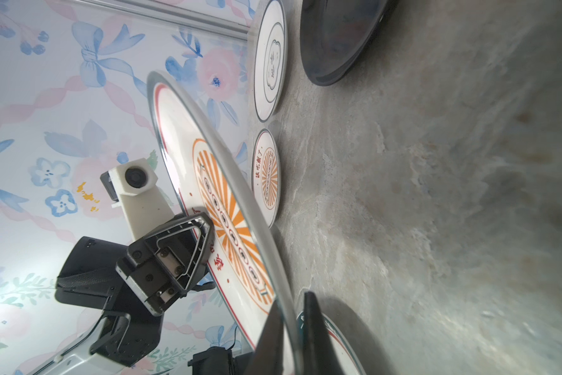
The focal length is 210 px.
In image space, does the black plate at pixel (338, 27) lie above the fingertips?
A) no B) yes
B)
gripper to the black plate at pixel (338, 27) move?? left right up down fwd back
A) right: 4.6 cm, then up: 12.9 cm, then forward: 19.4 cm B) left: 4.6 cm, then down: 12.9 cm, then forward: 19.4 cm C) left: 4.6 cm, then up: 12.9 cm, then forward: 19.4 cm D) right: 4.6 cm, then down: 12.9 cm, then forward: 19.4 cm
A)
